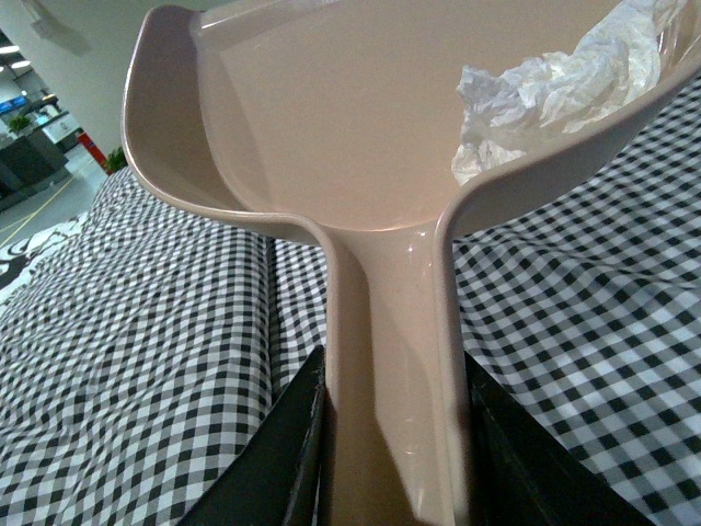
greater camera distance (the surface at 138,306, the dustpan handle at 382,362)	surface at 138,306
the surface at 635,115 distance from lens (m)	0.10
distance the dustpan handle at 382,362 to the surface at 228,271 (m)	0.51
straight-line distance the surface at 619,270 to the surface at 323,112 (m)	0.31
